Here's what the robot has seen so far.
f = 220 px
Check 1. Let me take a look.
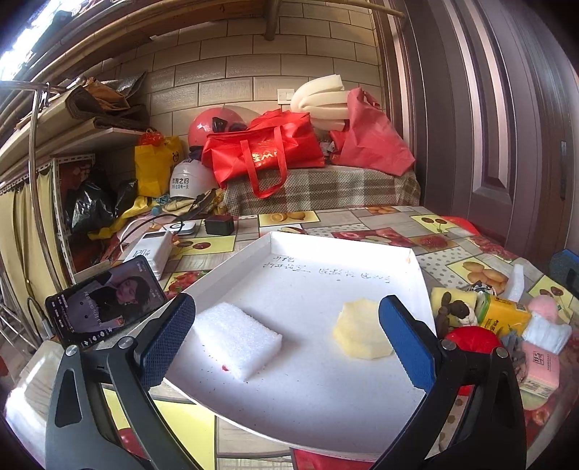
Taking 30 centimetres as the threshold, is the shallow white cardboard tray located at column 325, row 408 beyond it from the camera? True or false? False
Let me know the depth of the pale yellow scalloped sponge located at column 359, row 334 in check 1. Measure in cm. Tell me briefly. About 18.2 centimetres from the camera.
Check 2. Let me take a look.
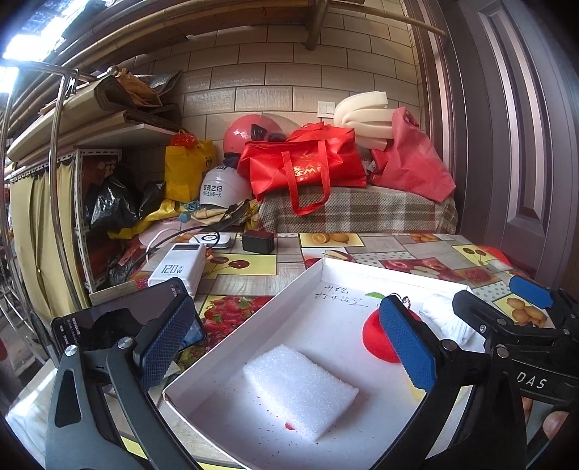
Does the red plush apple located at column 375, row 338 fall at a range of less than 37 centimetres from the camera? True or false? True
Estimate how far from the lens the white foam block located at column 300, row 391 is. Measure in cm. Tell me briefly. Maybe 14.2 centimetres.
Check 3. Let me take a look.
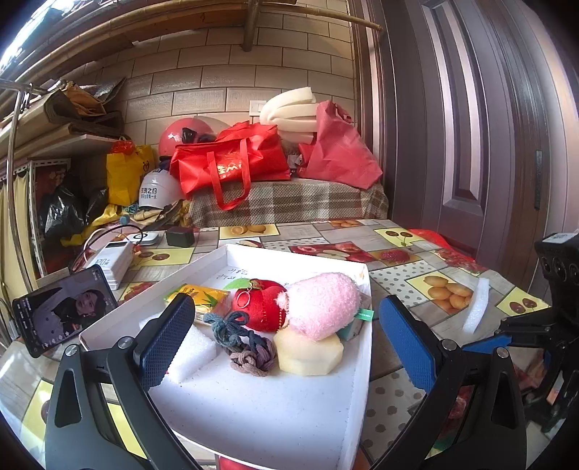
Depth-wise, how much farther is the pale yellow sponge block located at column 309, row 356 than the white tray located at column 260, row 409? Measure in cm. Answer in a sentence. My estimate is 3.6 centimetres.
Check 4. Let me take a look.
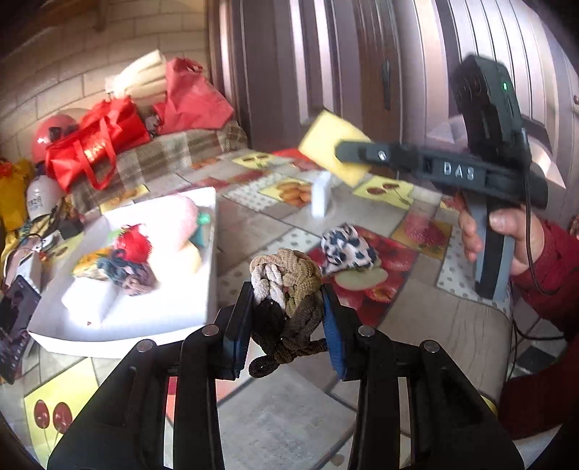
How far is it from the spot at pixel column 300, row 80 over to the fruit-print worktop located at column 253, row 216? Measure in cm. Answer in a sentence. That's roughly 75.9 centimetres.
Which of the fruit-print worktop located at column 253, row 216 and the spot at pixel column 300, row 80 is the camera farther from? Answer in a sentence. The spot at pixel column 300, row 80 is further.
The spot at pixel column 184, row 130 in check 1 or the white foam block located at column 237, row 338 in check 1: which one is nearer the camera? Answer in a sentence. That's the white foam block located at column 237, row 338 in check 1.
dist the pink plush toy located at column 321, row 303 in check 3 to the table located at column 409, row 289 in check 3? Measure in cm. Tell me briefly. Estimated: 22.9 centimetres.
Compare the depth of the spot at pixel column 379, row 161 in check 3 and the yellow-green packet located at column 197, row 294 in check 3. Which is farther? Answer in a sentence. The farther one is the spot at pixel column 379, row 161 in check 3.
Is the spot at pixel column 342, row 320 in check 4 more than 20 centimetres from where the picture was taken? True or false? False
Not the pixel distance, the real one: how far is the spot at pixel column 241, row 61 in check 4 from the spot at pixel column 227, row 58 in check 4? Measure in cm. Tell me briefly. Approximately 9.5 centimetres.
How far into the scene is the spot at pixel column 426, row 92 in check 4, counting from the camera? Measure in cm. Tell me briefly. Roughly 46.9 centimetres.
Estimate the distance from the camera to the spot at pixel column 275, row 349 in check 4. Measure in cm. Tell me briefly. 10.2 centimetres from the camera.
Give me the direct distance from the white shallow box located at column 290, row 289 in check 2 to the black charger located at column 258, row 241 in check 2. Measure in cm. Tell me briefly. About 22.6 centimetres apart.
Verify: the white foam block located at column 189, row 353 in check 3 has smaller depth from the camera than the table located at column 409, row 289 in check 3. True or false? True
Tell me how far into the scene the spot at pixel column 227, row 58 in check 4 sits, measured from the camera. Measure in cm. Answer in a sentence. That's 73.8 centimetres.
